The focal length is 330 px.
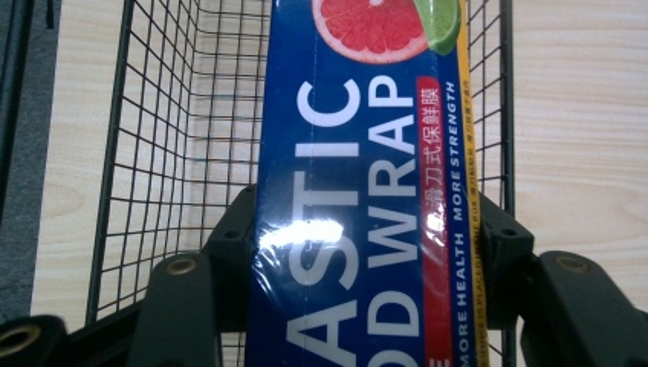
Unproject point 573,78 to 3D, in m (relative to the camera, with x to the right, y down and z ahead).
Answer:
(0.163, -0.069, 0.215)

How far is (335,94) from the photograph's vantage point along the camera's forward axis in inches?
2.99

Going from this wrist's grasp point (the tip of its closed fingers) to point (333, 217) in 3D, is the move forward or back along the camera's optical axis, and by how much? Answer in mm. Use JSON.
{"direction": "back", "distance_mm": 44}

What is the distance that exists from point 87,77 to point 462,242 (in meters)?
0.227

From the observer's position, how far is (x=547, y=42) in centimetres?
21.6

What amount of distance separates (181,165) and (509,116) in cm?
16.9

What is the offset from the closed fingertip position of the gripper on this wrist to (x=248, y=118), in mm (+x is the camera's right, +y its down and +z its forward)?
(-55, -47, 86)

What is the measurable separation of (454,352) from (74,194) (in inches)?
8.43

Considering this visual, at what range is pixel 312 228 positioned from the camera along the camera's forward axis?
0.070 metres

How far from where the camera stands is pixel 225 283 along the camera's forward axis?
73 millimetres

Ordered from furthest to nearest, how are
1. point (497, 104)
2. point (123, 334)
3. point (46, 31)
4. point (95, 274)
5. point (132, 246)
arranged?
1. point (46, 31)
2. point (497, 104)
3. point (132, 246)
4. point (95, 274)
5. point (123, 334)

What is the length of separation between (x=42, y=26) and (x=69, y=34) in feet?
3.181

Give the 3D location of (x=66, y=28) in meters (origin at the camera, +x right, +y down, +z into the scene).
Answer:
(-0.156, -0.094, 0.199)

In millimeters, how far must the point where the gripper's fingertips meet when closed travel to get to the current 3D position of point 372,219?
44

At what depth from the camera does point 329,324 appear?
6.6 cm

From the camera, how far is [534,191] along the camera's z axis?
0.676 feet

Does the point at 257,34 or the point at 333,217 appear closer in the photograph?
the point at 333,217

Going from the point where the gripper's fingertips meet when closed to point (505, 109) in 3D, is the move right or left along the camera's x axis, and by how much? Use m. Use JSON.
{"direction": "right", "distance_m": 0.060}

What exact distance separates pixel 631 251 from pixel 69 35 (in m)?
0.371

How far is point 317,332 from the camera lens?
0.066m

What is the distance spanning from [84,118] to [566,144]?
0.298 m

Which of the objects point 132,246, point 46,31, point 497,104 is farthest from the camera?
point 46,31

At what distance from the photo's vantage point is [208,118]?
0.198 m

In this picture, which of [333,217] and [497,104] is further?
[497,104]

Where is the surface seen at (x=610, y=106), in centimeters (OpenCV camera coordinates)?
(18.7, -5.1, 21.5)

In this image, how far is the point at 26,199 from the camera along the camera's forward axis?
33.63 inches

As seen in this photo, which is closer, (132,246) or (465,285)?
(465,285)
